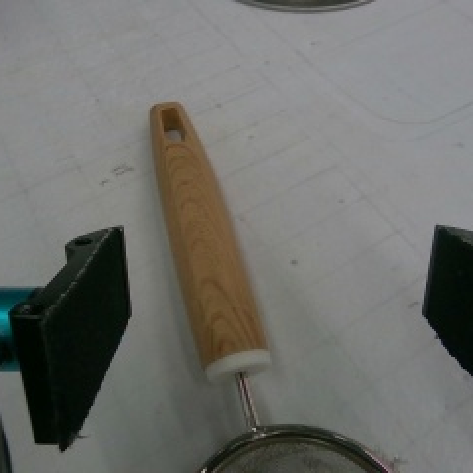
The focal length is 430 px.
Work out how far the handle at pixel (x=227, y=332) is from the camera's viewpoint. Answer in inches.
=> roughly 5.0 in
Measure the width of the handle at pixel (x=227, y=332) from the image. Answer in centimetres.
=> roughly 2.2 cm
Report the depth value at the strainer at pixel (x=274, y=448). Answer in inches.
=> roughly 4.8 in
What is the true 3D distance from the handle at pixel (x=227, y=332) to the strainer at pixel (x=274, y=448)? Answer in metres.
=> roughly 0.035 m
